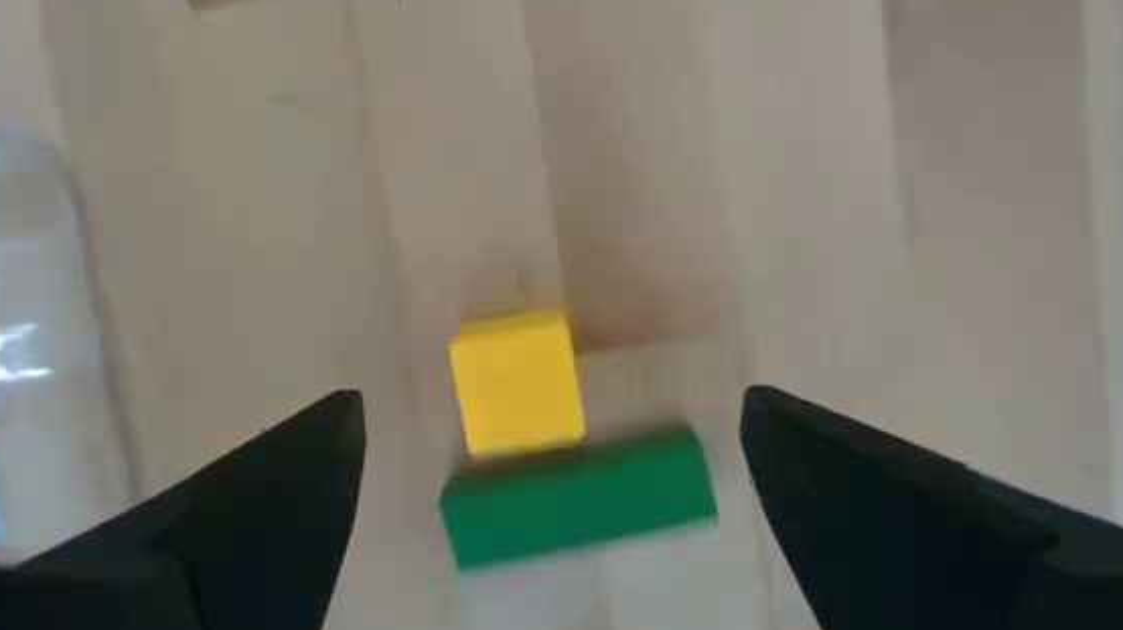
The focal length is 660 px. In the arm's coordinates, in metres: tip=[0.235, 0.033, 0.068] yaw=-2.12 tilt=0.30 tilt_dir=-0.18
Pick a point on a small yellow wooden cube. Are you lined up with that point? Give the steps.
Small yellow wooden cube: at (515, 379)
Going straight down, the gripper lands at: (556, 368)
Error right in the image ≈ -0.010 m
Error up in the image ≈ -0.004 m
Image right, in the arm's axes = (cos(yaw), sin(yaw)) = (cos(-2.12), sin(-2.12)) = (-0.522, -0.853)
Image up, in the arm's axes = (-sin(yaw), cos(yaw)) = (0.853, -0.522)
Move = error right × image right + error up × image up = -0.010 × (-0.522, -0.853) + (-0.004) × (0.853, -0.522) = (0.002, 0.011) m
Goal = tip + move = (0.235, 0.033) + (0.002, 0.011) = (0.237, 0.044) m
Length of the move = √(0.002² + 0.011²) = 0.011 m
Lined up (within 0.02 m)? 0.011 < 0.02, so yes
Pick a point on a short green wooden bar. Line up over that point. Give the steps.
Short green wooden bar: at (578, 497)
Going straight down, the gripper lands at: (556, 368)
Error right in the image ≈ 0.006 m
Error up in the image ≈ -0.036 m
Image right, in the arm's axes = (cos(yaw), sin(yaw)) = (cos(-2.12), sin(-2.12)) = (-0.522, -0.853)
Image up, in the arm's axes = (-sin(yaw), cos(yaw)) = (0.853, -0.522)
Move = error right × image right + error up × image up = 0.006 × (-0.522, -0.853) + (-0.036) × (0.853, -0.522) = (-0.034, 0.014) m
Goal = tip + move = (0.235, 0.033) + (-0.034, 0.014) = (0.201, 0.047) m
Length of the move = √((-0.034)² + 0.014²) = 0.037 m
Lined up already (within 0.02 m)? 0.037 ≥ 0.02, so no
